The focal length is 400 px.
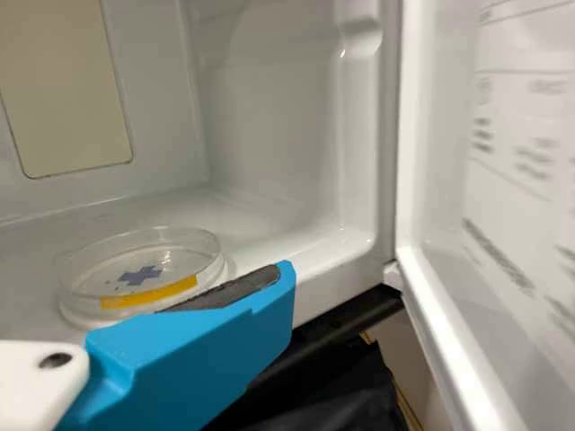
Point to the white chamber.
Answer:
(274,126)

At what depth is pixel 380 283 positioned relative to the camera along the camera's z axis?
0.284m

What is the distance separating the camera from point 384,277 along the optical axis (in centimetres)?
28.0

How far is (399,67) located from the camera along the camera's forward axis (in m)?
0.235

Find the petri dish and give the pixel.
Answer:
[142,272]

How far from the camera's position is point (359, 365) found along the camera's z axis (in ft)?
0.882

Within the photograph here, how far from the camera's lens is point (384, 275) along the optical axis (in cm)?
27.9
